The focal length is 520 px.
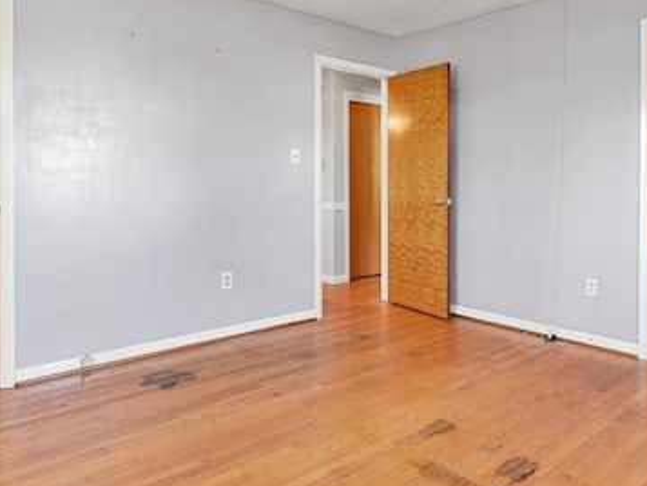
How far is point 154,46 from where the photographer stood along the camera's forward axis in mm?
3449

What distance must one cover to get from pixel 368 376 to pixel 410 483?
3.61 feet

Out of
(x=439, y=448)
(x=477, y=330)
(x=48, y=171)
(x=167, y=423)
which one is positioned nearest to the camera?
(x=439, y=448)

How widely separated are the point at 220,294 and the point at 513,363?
2.04 m

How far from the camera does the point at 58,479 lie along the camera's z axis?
2.25m

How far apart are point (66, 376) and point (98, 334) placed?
10.4 inches

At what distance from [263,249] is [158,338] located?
911 millimetres

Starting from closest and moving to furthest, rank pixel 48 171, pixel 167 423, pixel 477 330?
pixel 167 423, pixel 48 171, pixel 477 330

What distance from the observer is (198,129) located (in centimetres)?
368

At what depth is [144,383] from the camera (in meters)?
3.19

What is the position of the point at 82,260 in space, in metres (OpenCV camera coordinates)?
(-1.37, 0.08, 3.35)

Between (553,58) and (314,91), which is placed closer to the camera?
(553,58)

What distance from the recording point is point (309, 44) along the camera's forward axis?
4106mm

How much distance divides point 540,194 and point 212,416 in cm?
255

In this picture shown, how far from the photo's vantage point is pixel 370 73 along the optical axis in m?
4.55

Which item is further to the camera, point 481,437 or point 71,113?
point 71,113

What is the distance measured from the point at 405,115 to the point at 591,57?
1696mm

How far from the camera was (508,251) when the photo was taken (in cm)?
389

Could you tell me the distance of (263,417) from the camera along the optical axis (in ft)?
8.70

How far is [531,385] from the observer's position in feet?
9.35

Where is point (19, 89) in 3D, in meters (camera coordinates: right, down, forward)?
(-1.62, -0.85, 3.07)

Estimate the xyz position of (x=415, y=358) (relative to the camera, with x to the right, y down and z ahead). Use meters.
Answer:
(0.61, 0.72, 3.39)

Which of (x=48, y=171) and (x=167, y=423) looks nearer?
(x=167, y=423)
